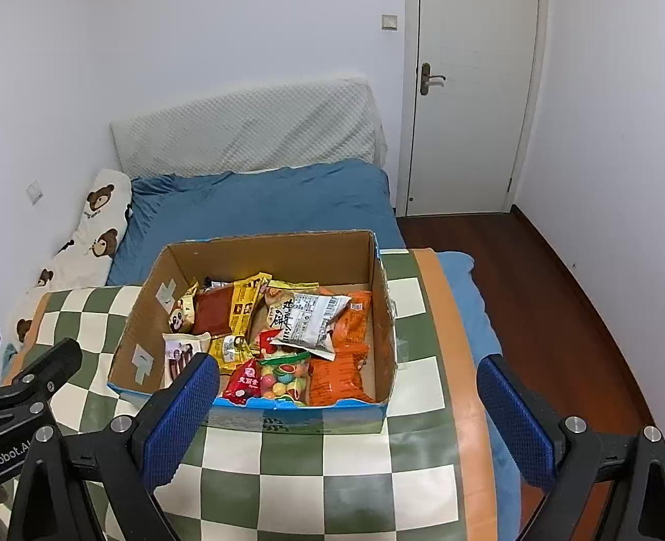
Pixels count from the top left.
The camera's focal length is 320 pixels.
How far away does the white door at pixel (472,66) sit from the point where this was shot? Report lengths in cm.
It's 117.7 centimetres away.
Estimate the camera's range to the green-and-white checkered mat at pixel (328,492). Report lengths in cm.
Maybe 32.8 centimetres.
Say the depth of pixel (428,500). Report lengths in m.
Estimated at 0.306 metres.
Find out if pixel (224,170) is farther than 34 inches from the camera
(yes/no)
Yes.
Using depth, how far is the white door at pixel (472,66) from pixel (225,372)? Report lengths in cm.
That's roughly 157.1 centimetres.
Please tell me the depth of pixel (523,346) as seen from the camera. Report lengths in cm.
Estimated at 119.9 centimetres.
